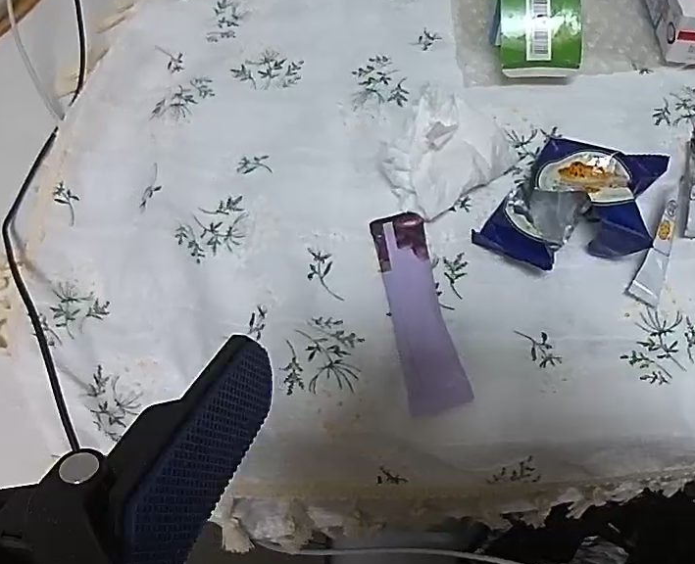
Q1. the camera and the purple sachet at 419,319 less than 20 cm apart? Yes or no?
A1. no

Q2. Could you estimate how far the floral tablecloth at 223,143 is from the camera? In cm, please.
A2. 34.4 cm

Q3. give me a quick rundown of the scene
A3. We're looking down at a cloth-covered table with some litter on it, including a tissue, an opened blue packet and a flat purple strip. A green item and part of a box sit along the top edge. A dark gripper finger comes in at the lower left, near a black cable.

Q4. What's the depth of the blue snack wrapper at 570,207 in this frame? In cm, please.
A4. 27.2 cm

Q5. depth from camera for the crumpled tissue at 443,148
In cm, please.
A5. 30.2 cm

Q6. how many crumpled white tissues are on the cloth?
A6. Just one.

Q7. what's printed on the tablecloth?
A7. Scattered sprigs of green leaves on a white background.

